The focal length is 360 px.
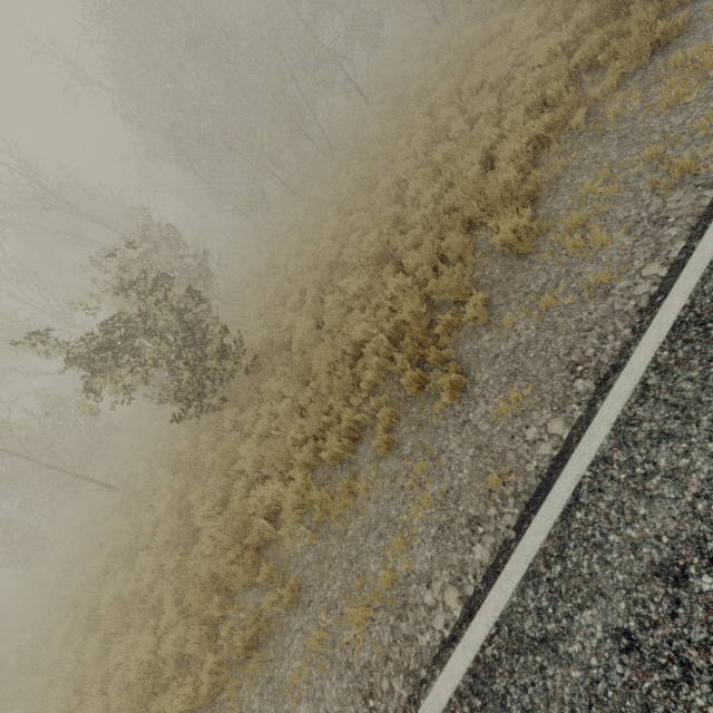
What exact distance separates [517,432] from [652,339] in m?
1.53

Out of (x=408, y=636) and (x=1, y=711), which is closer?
(x=408, y=636)

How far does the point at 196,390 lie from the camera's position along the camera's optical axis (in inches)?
349

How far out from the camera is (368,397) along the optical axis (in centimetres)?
634

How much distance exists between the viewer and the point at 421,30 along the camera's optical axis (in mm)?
19266

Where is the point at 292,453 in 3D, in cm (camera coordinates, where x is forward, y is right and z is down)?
(688, -124, 188)

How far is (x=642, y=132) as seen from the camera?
4.97m

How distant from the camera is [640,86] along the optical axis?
18.0 ft

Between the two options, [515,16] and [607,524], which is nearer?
[607,524]

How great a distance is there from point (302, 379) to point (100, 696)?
7692 millimetres

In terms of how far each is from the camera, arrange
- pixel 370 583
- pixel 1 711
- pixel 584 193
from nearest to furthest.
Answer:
pixel 370 583 → pixel 584 193 → pixel 1 711

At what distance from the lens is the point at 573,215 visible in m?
4.84

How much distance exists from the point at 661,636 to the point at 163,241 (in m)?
19.2

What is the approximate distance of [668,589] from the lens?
2.38 metres

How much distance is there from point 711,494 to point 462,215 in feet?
19.9

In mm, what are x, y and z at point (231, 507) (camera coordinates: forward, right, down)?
(6949, -2443, 2943)

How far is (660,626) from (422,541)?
2.16m

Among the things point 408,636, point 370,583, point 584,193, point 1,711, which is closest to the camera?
point 408,636

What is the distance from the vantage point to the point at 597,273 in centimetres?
429

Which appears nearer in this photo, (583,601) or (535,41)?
(583,601)

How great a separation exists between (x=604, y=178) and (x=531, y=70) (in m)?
5.42

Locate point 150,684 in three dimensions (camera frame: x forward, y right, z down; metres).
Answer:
(6.16, -3.55, 5.67)

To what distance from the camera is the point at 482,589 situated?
3.28 m
